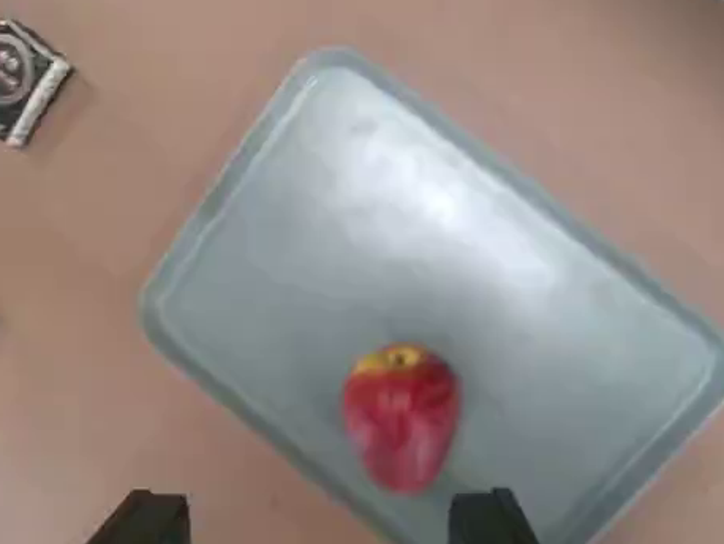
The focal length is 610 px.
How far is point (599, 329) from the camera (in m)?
0.396
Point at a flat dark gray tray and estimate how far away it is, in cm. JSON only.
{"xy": [547, 288], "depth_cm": 39.9}
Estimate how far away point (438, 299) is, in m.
0.413
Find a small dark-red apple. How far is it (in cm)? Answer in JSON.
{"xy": [400, 413], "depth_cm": 35.9}
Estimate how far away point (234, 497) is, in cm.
46.0
